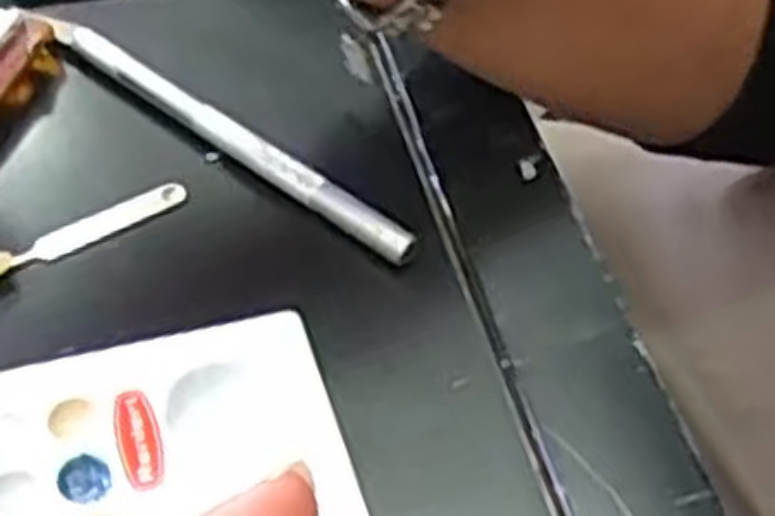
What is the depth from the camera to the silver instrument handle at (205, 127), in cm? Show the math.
Opposite edges: (40, 15), (411, 255)
Physical size parallel to the image plane ≈ 11.2 cm
Apparent size = √((411 − 40)² + (255 − 15)²) = 442 px
Focal length ≈ 1210 px
Depth = focal length × physical size ÷ apparent size = 1210 × 11.2 ÷ 442 = 30.7 cm
